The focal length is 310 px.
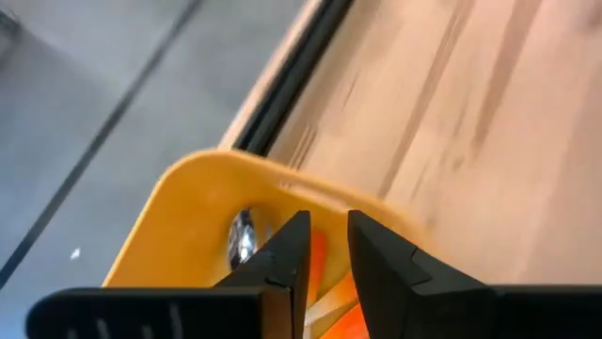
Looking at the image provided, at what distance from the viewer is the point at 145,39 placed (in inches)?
57.14

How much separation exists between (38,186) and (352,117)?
1663 mm

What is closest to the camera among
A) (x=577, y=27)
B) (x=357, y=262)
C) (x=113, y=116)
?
(x=357, y=262)

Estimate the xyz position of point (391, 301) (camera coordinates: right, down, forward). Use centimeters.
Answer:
(1.9, 2.8, 6.7)

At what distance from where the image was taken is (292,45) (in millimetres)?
239

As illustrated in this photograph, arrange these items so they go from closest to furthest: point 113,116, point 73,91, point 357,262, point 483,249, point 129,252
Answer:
point 357,262, point 129,252, point 483,249, point 113,116, point 73,91

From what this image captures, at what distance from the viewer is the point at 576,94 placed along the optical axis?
19.2 cm

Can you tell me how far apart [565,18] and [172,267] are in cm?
30.7

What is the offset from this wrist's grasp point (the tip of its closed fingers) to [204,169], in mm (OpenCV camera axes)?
(-63, -21, 54)

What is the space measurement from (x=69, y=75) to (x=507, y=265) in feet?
6.395

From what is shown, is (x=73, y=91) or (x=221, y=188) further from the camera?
(x=73, y=91)

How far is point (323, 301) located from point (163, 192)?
0.113m

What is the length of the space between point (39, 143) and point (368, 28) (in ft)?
5.773

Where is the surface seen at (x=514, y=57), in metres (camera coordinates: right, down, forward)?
(0.147, -0.080, 0.210)

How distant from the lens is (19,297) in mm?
1189

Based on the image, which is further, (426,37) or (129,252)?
(426,37)

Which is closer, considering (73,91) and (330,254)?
(330,254)

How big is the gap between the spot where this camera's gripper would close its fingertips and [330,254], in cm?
9.3

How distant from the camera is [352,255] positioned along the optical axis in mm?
96

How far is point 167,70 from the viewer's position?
4.414ft

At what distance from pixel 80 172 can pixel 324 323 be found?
4.900ft

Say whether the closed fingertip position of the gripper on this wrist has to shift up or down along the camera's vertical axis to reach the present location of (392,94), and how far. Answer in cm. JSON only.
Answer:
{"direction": "up", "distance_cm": 7.6}

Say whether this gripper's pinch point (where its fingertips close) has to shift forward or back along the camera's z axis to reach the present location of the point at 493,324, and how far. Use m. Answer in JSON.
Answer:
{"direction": "back", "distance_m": 0.072}

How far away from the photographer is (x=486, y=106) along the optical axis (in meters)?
0.205

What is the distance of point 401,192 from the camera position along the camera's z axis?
0.660ft

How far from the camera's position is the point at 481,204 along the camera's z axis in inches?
7.34

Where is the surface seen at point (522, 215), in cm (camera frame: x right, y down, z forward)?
(13.0, 2.6, 17.9)
